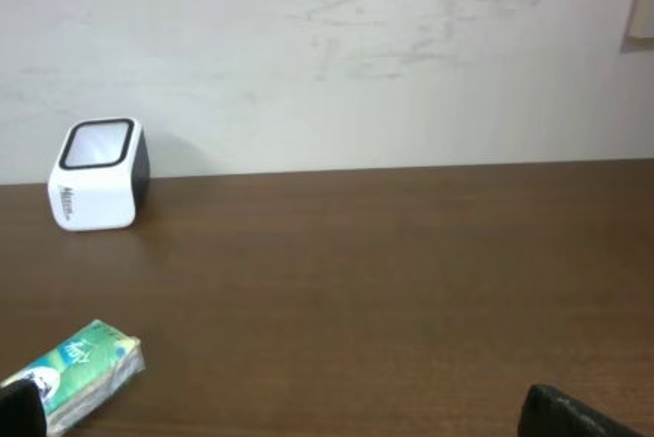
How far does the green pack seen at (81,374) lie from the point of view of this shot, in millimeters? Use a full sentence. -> The green pack seen at (81,374) appears at a camera distance of 306 millimeters.
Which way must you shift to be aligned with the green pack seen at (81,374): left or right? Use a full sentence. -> In the photo, the green pack seen at (81,374) is found to the left of the gripper.
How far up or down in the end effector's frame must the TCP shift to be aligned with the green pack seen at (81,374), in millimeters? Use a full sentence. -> The up/down move of the end effector in its own frame that lines it up with the green pack seen at (81,374) is 139 millimeters down.
